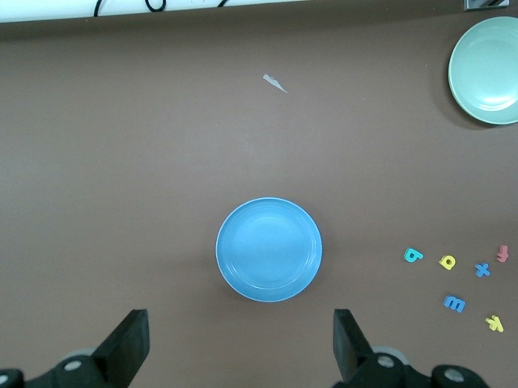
the blue plate at [269, 244] width estimate (inches)	8
